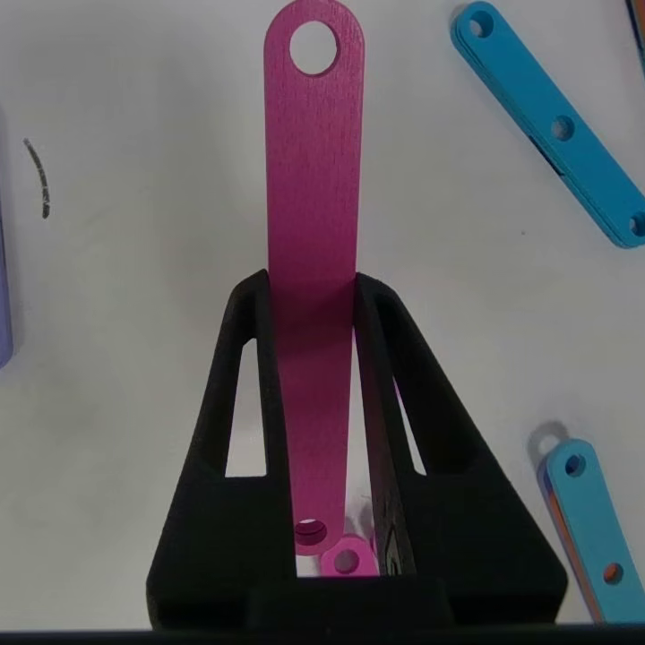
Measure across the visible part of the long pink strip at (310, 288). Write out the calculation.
Actual size ~ 1.8 cm
Opposite edges: (271, 289), (354, 287)
Size in the image = sqrt((354 - 271)**2 + (289 - 287)**2) = 83 px
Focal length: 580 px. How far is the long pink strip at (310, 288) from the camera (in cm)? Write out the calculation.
Distance = focal length * actual size / size in the image = 580 * 1.8 / 83 = 12.6 cm
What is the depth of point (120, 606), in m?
0.204
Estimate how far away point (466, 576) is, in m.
0.068
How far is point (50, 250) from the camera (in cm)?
19.7
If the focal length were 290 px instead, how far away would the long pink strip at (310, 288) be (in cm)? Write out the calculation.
Distance = focal length * actual size / size in the image = 290 * 1.8 / 83 = 6.3 cm
